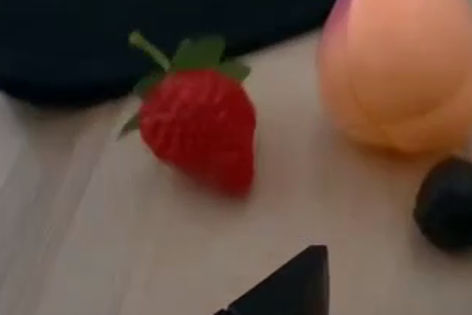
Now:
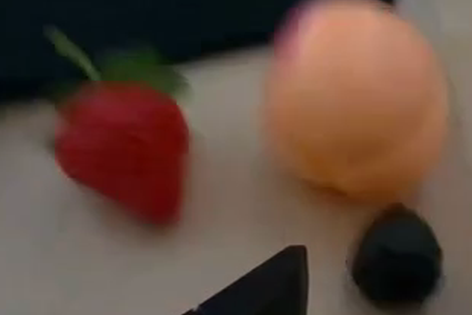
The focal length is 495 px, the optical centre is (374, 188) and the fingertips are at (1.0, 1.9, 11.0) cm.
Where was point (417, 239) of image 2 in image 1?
out of view
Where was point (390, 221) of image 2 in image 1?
[445, 173]
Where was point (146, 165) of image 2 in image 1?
[220, 142]
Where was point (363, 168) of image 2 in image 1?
[416, 127]
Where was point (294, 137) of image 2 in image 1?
[350, 105]
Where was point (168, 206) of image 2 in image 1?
[244, 178]
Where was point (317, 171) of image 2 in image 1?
[375, 133]
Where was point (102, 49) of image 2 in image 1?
[173, 42]
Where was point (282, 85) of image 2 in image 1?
[335, 58]
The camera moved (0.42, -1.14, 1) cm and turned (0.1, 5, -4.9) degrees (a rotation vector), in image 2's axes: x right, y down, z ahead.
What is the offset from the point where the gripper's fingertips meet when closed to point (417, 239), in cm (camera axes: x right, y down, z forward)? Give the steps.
In image 1: out of view, so can't triangulate
Depth ≈ 11.9 cm
Right of the camera = (x − centre x) × depth ÷ focal length = (417 − 374) × 11.9 ÷ 495 = 1.0 cm
Down from the camera = (y − centre y) × depth ÷ focal length = (239 − 188) × 11.9 ÷ 495 = 1.2 cm
From the fingertips = (right, down, depth) − fingertips = (1.0, 1.2, 11.9) − (1.0, 1.9, 11.0) = (0.0, -0.7, 0.9) cm
Between the fingers? maybe
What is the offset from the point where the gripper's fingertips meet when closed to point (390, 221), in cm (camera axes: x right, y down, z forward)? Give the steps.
In image 1: (445, 173)
Lens distortion: small
Corrected for the turn = (445, 173) rotated by (-0.1, -5, 4.9) degrees = (402, 178)
Shift in y = 178 − 221 = -43 px
Pixels from centre = 178 − 188 = -10 px
Depth = (focal length × move down − pixels from centre × move ahead) ÷ shift = (495 × (-1.14) − (-10) × 1) ÷ (-43) = (-564.3 − (-10)) ÷ (-43) = -554.3 ÷ (-43) = 12.9 cm
Right of the camera = (x − centre x) × depth ÷ focal length = (390 − 374) × 12.9 ÷ 495 = 0.4 cm
Down from the camera = (y − centre y) × depth ÷ focal length = (221 − 188) × 12.9 ÷ 495 = 0.9 cm
From the fingertips = (right, down, depth) − fingertips = (0.4, 0.9, 12.9) − (1.0, 1.9, 11.0) = (-0.6, -1.0, 1.9) cm
Between the fingers? no
